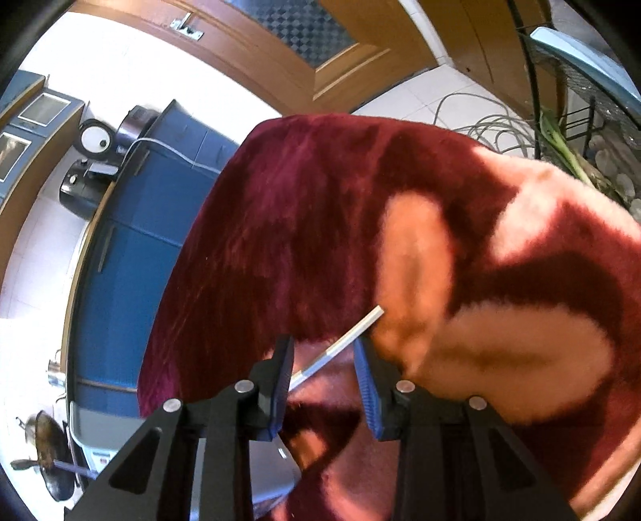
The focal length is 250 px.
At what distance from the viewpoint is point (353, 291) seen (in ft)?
0.406

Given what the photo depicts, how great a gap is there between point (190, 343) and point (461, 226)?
25.2 centimetres

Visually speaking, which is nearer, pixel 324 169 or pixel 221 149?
pixel 324 169

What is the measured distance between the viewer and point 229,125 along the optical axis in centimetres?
106.2

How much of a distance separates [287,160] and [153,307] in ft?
2.039

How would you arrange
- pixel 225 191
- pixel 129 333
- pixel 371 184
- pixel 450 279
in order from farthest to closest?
pixel 129 333 → pixel 225 191 → pixel 371 184 → pixel 450 279

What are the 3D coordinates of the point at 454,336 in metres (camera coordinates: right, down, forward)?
(0.051, 0.022, 0.082)

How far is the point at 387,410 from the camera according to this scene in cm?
6.9

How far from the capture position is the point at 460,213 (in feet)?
0.324

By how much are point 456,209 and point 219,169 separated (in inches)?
45.11

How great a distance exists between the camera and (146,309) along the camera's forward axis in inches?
21.87

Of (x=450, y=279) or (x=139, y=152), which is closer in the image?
(x=450, y=279)

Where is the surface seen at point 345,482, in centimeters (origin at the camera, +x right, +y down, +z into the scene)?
(1.2, 9.6, 8.5)

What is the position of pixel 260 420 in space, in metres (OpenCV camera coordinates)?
(-0.019, 0.045, 0.067)

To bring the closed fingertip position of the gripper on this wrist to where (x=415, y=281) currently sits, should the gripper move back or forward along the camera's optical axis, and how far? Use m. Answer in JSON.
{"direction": "back", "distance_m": 0.019}

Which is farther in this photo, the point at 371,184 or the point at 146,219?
the point at 146,219

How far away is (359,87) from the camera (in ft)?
3.076

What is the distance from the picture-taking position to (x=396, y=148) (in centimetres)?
11.8

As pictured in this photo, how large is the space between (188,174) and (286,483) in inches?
41.33

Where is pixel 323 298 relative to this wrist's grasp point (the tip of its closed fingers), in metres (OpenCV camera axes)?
(0.000, -0.026, 0.001)

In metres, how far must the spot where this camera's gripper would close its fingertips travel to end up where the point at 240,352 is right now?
0.069

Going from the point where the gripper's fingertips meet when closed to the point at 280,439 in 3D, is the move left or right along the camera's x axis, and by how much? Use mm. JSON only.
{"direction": "left", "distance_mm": 27}

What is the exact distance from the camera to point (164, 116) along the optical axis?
2.577 feet

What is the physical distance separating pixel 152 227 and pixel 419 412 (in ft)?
2.778

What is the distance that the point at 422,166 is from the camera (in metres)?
0.110

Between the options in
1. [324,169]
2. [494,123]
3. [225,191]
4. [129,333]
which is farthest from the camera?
[494,123]

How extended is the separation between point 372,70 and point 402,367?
129.9cm
